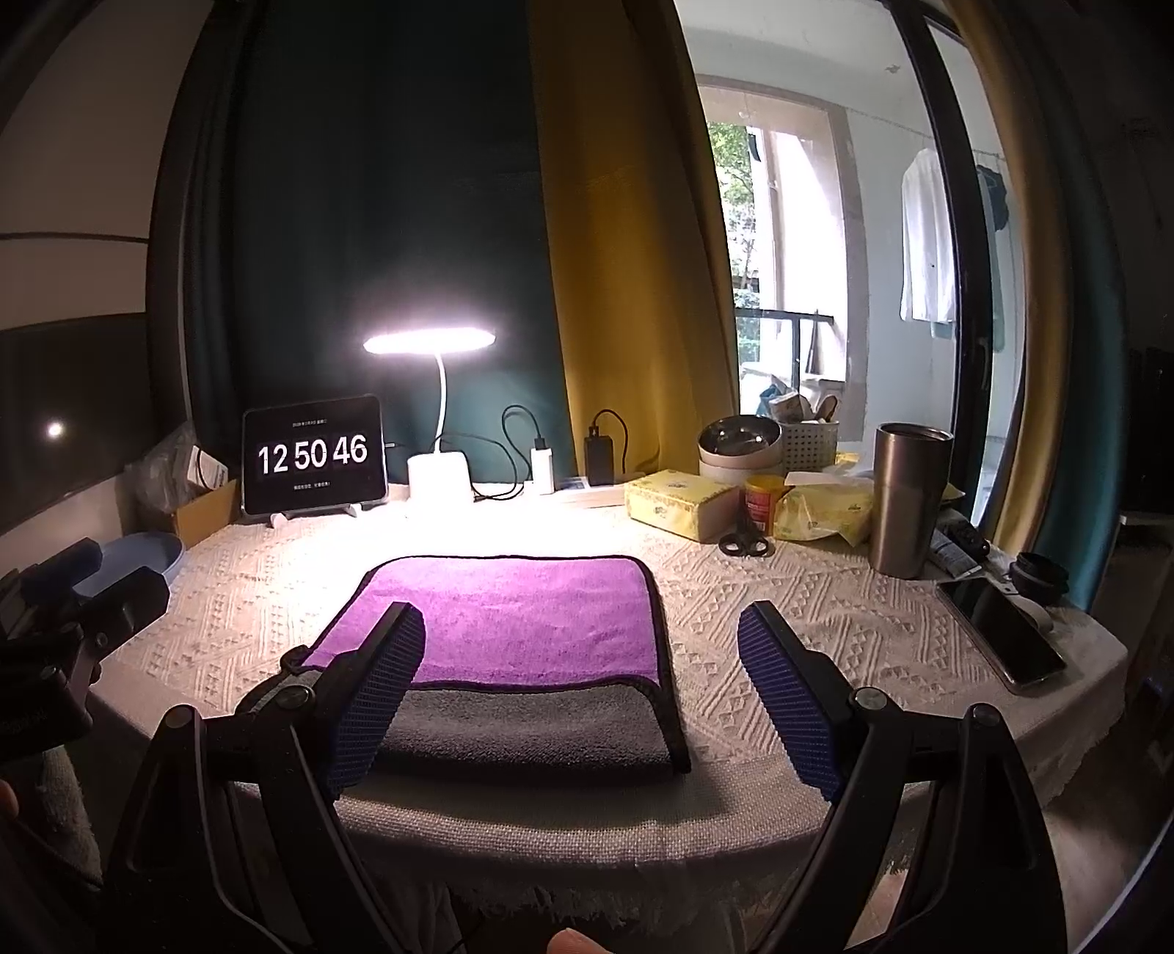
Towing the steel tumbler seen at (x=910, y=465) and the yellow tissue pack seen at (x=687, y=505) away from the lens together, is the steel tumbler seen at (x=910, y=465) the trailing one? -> yes
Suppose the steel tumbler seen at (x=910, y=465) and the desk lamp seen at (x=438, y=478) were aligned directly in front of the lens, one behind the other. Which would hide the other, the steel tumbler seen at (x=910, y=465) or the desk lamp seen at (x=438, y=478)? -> the steel tumbler
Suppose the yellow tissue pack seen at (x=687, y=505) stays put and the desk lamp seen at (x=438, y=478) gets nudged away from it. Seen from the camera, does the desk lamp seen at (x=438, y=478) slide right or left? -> left
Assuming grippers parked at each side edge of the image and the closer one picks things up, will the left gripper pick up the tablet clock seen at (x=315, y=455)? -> yes
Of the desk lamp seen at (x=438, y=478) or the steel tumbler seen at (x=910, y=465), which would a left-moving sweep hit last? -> the desk lamp
